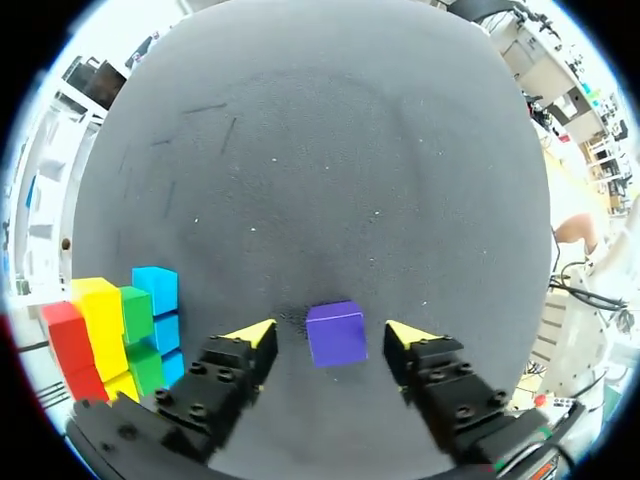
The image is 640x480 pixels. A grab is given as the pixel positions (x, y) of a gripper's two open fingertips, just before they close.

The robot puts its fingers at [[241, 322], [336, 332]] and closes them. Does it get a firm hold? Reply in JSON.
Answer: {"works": false, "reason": "finger_hits_object"}

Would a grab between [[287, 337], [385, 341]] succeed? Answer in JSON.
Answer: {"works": true}

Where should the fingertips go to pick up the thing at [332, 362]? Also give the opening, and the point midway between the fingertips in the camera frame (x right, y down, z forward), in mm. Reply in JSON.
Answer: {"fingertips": [[295, 332], [377, 320]], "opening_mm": 53, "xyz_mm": [4, 52, 125]}

